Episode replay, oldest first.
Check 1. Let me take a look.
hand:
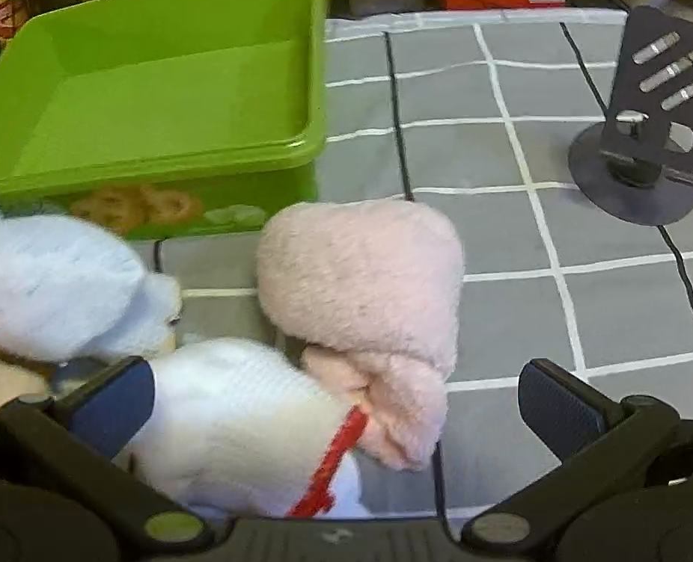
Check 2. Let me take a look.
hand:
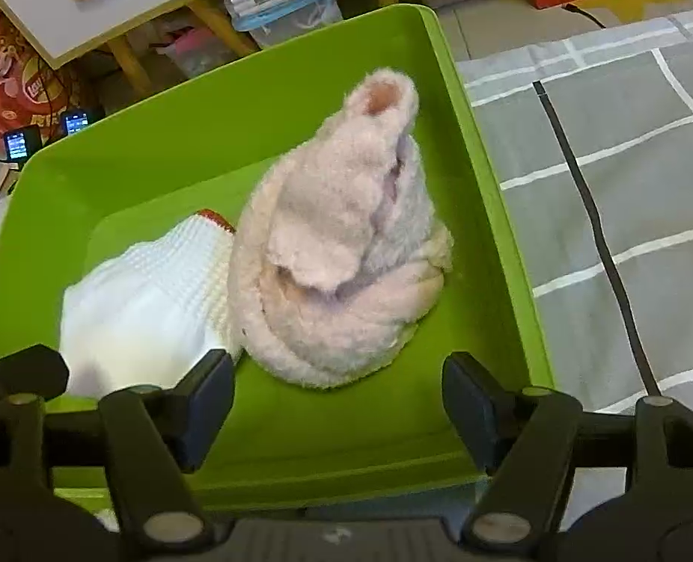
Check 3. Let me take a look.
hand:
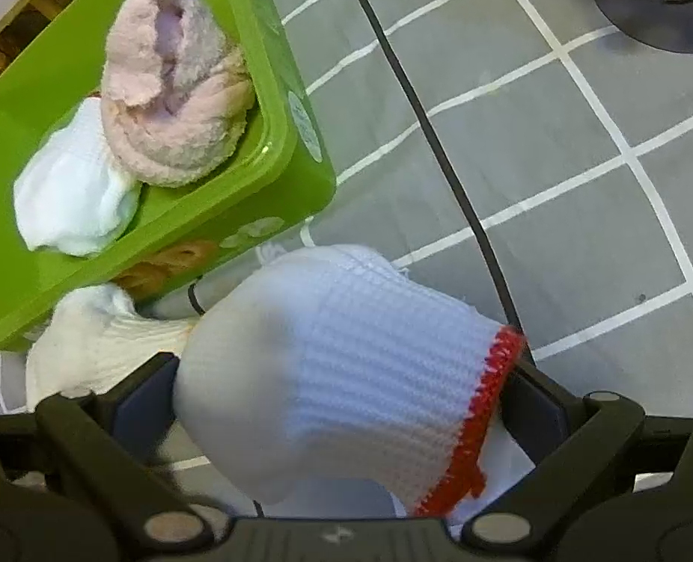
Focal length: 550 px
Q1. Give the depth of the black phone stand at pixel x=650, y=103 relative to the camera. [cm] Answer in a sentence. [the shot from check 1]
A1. I'd say 24.0 centimeters.

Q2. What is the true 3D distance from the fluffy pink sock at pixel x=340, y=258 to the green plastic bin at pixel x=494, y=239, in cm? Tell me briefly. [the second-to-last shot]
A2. Close to 4.7 centimeters.

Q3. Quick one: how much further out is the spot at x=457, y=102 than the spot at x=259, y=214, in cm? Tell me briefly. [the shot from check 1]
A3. By about 5.3 centimeters.

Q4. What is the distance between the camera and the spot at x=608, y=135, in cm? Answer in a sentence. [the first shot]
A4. The camera is 25.9 centimeters from the spot at x=608, y=135.

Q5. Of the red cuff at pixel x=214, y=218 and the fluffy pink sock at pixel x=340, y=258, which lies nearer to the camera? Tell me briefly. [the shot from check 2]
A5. Closer: the fluffy pink sock

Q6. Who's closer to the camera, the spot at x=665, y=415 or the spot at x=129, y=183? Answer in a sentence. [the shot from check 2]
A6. That would be the spot at x=665, y=415.

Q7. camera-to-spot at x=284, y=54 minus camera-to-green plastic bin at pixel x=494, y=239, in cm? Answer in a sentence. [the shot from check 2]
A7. That's about 9.2 centimeters.

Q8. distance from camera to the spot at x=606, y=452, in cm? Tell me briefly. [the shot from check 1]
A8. 7.3 centimeters or so.

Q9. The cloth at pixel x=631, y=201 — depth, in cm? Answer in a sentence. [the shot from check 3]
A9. That's 19.5 centimeters.

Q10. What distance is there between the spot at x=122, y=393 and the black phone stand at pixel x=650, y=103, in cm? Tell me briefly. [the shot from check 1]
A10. Straight line: 26.3 centimeters.

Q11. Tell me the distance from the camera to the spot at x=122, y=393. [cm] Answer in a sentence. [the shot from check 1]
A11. That's 11.0 centimeters.

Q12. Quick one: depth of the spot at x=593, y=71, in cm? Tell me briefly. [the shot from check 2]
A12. About 25.8 centimeters.

